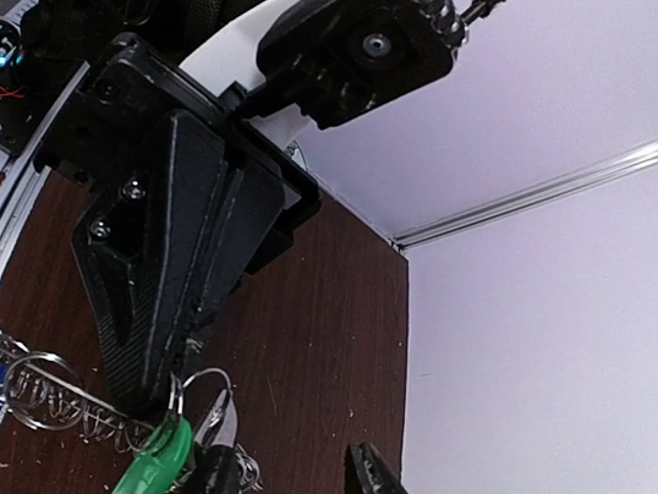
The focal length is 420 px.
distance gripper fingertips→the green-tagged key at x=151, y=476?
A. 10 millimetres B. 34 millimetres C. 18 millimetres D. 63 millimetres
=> B.
